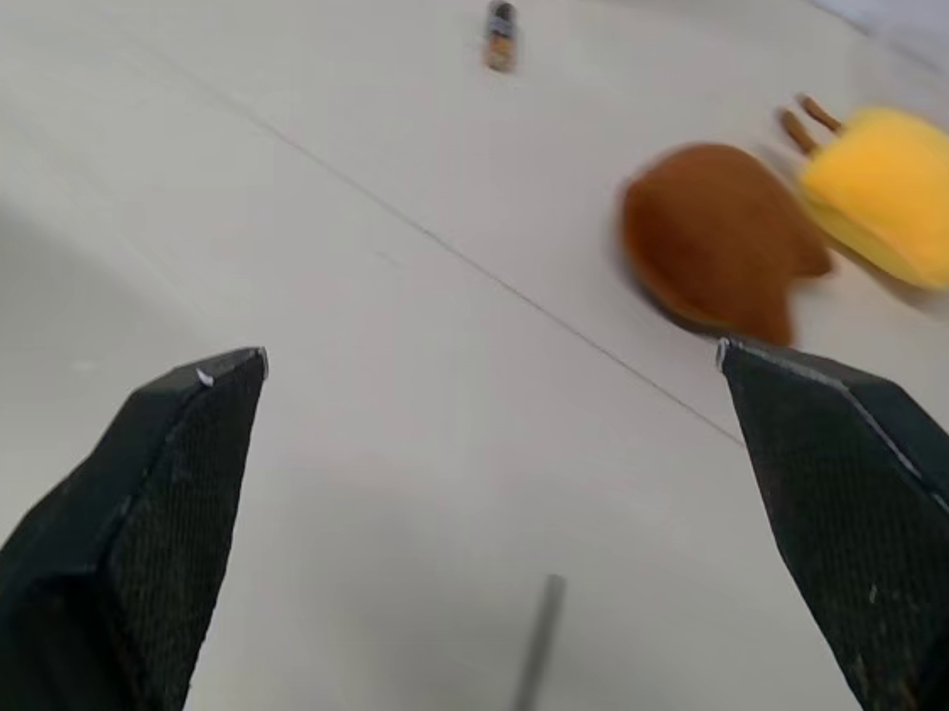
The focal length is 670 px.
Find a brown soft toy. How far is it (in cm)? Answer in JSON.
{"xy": [718, 242], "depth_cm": 29.3}
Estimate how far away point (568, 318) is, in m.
0.29
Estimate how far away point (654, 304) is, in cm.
30.4
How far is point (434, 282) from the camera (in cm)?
28.5
